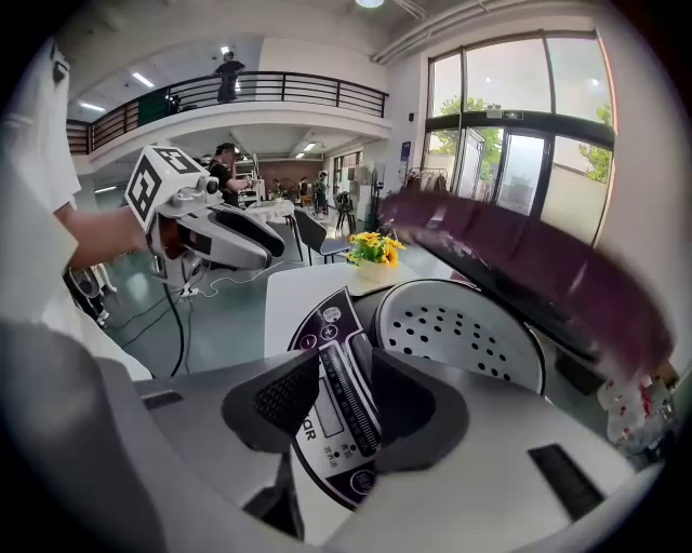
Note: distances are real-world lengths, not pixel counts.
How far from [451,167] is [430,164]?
56.4cm

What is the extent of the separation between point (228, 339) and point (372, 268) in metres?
1.351

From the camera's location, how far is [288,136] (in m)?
4.259

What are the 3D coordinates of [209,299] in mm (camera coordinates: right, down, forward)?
(-1503, 325, 1469)

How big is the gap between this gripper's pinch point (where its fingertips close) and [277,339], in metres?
0.320

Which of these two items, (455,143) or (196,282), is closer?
(196,282)

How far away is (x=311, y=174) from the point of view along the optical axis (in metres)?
5.751

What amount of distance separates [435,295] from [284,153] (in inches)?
295.86

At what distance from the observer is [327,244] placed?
5.920 ft

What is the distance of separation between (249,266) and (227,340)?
1.445m

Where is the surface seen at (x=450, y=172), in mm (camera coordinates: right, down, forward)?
(2047, -1934, 2624)

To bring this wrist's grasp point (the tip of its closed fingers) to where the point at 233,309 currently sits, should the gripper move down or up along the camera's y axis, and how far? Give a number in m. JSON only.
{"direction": "down", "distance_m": 0.339}

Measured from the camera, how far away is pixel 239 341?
1.136 meters

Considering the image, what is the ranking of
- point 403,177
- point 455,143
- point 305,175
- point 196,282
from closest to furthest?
point 196,282 → point 455,143 → point 403,177 → point 305,175

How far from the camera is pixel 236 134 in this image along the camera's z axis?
3.009 metres

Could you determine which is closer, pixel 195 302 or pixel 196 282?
pixel 195 302

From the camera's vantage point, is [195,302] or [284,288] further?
[195,302]

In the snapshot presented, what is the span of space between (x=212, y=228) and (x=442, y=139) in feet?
13.815

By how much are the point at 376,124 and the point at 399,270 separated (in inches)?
180.11

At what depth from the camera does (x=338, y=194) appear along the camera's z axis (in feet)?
10.982

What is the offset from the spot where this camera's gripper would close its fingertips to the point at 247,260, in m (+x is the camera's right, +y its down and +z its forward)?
(-0.091, -0.062, 0.040)

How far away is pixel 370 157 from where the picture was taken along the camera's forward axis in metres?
4.482

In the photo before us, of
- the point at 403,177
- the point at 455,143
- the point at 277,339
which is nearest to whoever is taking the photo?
the point at 277,339

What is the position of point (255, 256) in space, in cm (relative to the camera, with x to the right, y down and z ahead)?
(-8.8, -1.3, 14.6)

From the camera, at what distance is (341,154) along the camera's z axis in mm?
5291

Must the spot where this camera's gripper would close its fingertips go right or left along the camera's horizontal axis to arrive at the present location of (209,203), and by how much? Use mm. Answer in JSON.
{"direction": "left", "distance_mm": 169}

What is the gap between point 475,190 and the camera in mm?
2502
